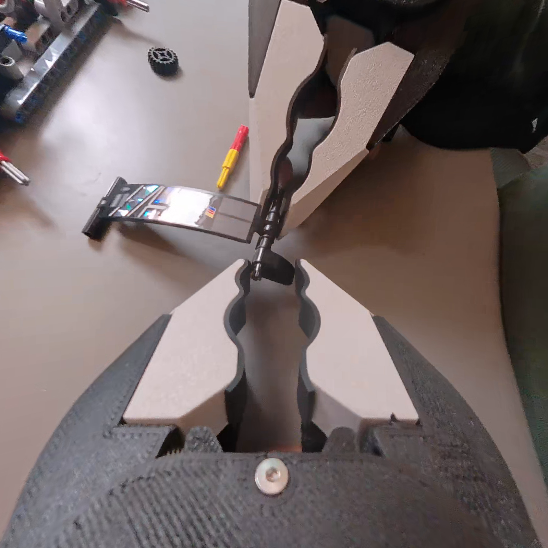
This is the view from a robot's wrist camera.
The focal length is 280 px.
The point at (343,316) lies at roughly 3.7 in from the camera.
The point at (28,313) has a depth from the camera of 5.3 in.
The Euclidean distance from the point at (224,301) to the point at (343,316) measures 1.7 in.
